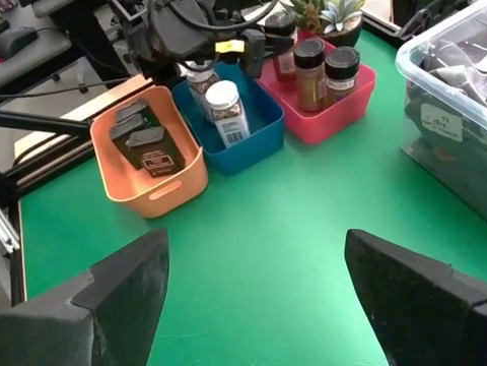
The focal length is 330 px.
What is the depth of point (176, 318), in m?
0.41
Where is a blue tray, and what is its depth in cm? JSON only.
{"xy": [231, 159], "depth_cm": 47.9}
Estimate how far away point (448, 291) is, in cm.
6.5
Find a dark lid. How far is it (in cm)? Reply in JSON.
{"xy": [308, 52], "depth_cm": 45.5}
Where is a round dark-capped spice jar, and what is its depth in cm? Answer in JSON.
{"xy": [342, 59], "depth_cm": 43.2}
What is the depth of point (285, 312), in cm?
38.1
